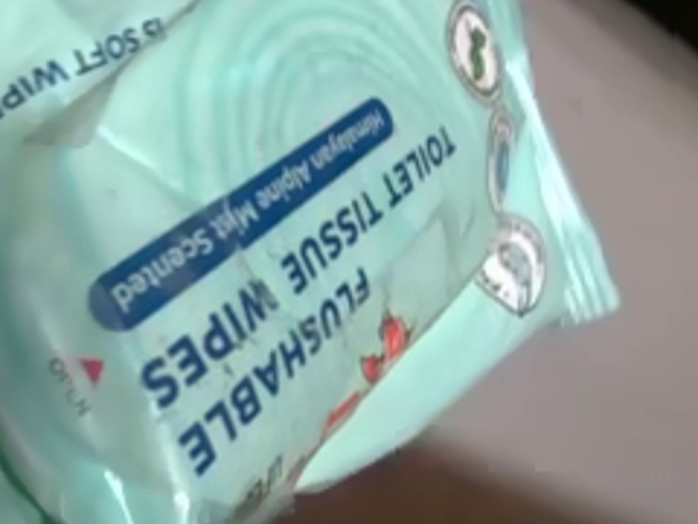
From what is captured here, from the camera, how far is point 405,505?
835 mm

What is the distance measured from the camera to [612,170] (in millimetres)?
705

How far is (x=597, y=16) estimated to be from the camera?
24.31 inches

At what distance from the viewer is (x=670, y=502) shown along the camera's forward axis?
1.043m

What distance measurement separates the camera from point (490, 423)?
2.948 ft

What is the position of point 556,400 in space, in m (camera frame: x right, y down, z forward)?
(0.173, 0.120, 0.889)

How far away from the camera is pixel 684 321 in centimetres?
83.8

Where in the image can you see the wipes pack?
[146, 280]

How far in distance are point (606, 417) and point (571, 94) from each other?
37.2 cm

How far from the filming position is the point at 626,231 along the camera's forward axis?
2.462 feet

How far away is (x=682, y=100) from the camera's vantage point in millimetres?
674

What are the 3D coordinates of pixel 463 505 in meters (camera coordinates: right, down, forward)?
(0.097, 0.218, 0.897)
